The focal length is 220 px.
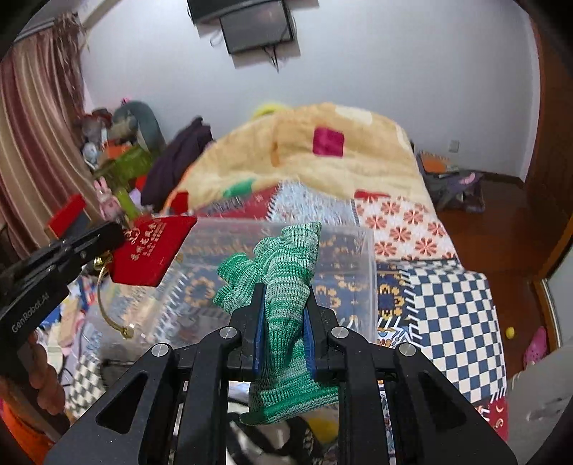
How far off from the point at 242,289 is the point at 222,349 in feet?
0.195

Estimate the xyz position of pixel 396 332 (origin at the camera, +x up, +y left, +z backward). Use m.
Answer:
(-0.094, -0.116, -0.184)

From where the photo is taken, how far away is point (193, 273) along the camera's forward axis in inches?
10.93

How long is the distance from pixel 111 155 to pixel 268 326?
1671mm

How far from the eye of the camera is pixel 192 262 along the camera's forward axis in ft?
0.959

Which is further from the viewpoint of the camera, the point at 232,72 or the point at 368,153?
the point at 232,72

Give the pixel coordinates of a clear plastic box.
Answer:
[362, 250]

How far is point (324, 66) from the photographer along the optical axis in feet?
3.237

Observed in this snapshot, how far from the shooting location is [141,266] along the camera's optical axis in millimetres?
124

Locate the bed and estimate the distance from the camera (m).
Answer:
(455, 308), 0.182 m

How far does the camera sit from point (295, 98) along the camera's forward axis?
117.6 centimetres

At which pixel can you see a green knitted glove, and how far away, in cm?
[283,272], 11.2 cm

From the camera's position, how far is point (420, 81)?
2.890 ft

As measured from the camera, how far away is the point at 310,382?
0.071 m

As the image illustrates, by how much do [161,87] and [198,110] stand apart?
1.222ft

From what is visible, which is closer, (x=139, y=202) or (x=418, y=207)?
(x=418, y=207)

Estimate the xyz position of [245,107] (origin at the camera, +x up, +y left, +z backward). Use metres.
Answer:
(0.855, 0.227, -1.262)

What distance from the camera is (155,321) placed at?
229 millimetres

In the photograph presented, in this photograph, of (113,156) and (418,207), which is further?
(113,156)

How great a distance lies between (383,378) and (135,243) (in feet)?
0.543
